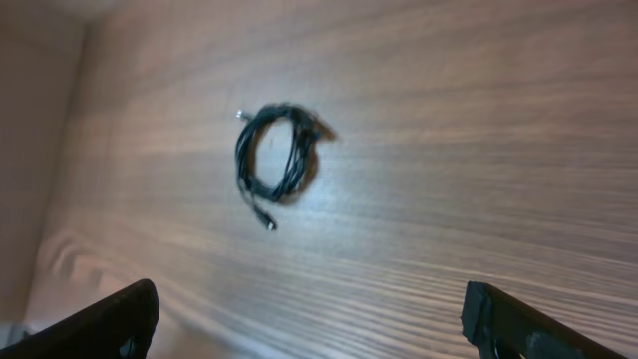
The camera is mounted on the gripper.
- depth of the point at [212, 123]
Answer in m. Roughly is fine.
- 0.51 m
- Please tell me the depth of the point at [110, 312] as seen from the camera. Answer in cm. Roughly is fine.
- 7 cm
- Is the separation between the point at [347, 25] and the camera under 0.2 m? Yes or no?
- no
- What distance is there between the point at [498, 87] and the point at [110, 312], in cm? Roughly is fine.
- 33 cm
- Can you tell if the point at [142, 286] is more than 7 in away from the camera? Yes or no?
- no
